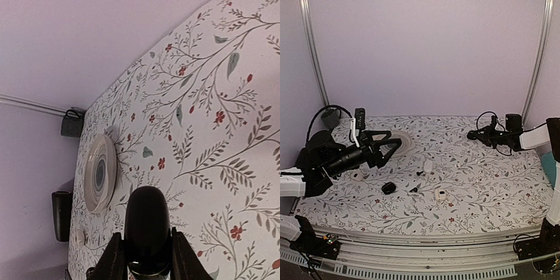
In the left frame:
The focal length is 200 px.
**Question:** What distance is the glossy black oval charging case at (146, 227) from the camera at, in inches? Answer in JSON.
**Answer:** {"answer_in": 3.3}

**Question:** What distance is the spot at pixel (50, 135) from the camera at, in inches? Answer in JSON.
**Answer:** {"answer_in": 32.7}

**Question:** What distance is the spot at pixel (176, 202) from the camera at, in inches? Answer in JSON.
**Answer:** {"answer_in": 8.9}

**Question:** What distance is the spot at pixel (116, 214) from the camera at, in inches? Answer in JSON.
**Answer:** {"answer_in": 14.4}

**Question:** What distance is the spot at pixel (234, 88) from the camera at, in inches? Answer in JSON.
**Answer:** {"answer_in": 7.1}

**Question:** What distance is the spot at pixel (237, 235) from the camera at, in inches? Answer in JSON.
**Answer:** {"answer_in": 5.7}

